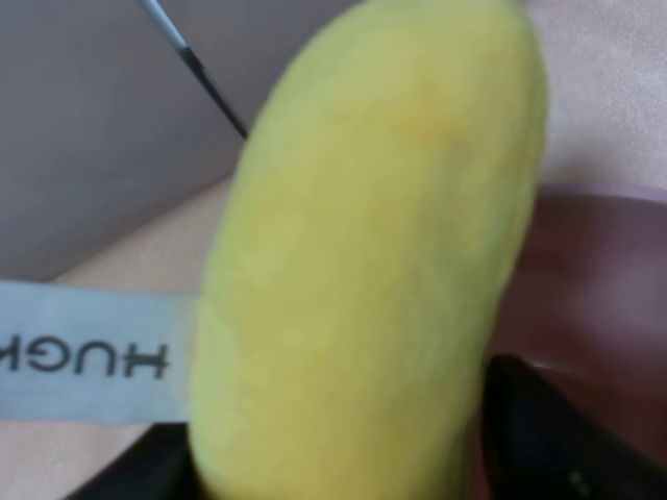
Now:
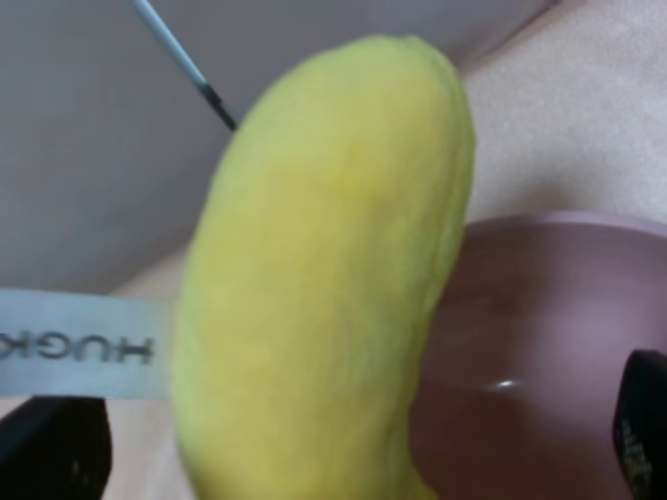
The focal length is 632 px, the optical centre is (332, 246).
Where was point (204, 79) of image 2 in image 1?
[185, 43]
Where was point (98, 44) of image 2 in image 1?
[72, 3]
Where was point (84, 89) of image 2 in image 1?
[59, 51]
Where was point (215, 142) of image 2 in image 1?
[197, 110]
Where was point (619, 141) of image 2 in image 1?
[612, 113]
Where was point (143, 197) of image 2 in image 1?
[122, 166]
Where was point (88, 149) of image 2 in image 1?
[64, 115]
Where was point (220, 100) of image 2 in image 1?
[202, 66]
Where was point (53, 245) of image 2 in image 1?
[30, 215]
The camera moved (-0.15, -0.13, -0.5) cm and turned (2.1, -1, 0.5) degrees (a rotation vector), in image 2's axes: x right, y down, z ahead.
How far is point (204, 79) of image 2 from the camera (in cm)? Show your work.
Same point in image 1: (185, 43)
Lens distortion: small
Corrected for the turn = (185, 43) rotated by (-2.1, 1, -0.5) degrees = (196, 70)
Shift in y = 70 - 79 = -9 px, too small to triangulate
Estimated depth: about 21.6 cm
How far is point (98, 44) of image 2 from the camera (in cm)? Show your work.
Same point in image 1: (72, 3)
Lens distortion: small
Corrected for the turn = (72, 3) rotated by (-2.1, 1, -0.5) degrees = (86, 33)
Shift in x = 86 - 98 = -12 px
Pixels from centre = 86 - 332 = -246 px
Depth = (focal length * move right - pixels from centre * move ahead) / shift = (632 * (-0.15) - (-246) * (-0.5)) / (-12) = (-94.8 - 123) / (-12) = -217.8 / (-12) = 18.2 cm
